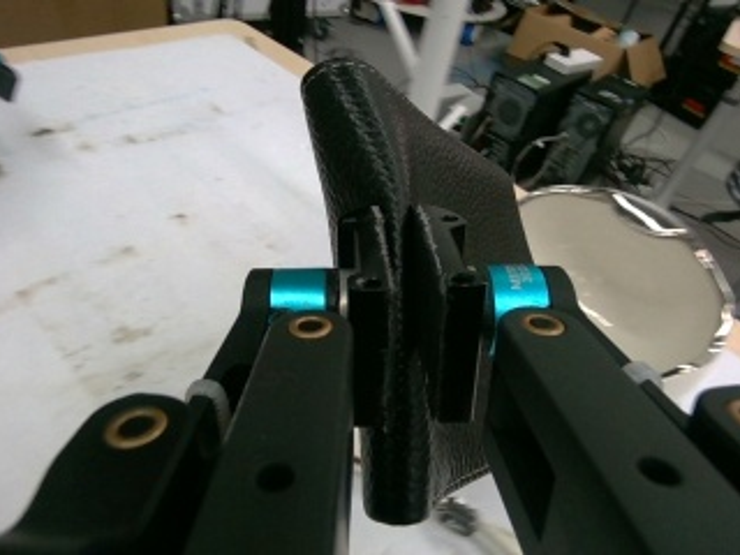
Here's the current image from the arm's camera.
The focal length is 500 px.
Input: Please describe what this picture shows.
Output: A black two-fingered gripper holds a dark, leather-like item with visible stitching above a stained white work surface, with a cluttered room in the background.
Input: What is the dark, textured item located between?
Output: It is between the two fingers of the gripper.
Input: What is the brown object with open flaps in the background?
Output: It is a cardboard box.
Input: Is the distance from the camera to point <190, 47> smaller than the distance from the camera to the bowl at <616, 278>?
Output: No
